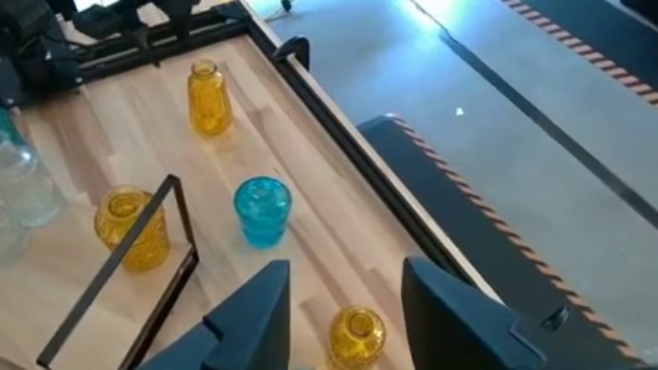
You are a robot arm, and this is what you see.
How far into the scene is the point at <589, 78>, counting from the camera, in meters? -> Approximately 2.284 m.
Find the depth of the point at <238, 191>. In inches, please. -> Its depth is about 22.9 in.
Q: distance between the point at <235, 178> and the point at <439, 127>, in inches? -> Straight line: 57.9 in.
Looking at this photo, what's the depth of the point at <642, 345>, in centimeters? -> That's 151.9 cm.
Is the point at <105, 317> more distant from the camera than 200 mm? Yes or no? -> yes
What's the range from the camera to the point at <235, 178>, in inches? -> I'd estimate 27.4 in.
